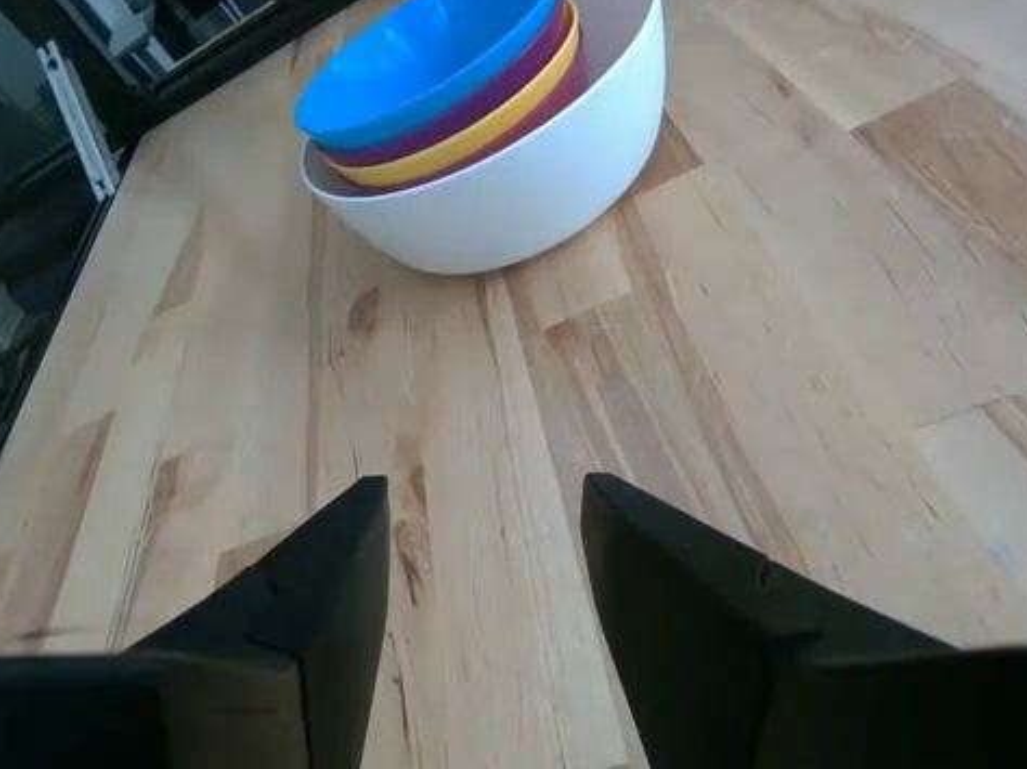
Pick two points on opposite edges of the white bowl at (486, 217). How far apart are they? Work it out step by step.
True size ~ 12.3 cm
Opposite edges: (363, 234), (664, 58)
Size in pixels = sqrt((664 - 363)**2 + (234 - 58)**2) = 349 px
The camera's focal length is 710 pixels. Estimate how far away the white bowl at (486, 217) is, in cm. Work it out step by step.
Depth = focal length * true size / size in pixels = 710 * 12.3 / 349 = 25.0 cm
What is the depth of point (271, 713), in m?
0.050
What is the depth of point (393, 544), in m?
0.232
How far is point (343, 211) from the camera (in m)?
0.269
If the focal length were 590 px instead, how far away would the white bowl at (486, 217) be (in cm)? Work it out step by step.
Depth = focal length * true size / size in pixels = 590 * 12.3 / 349 = 20.8 cm
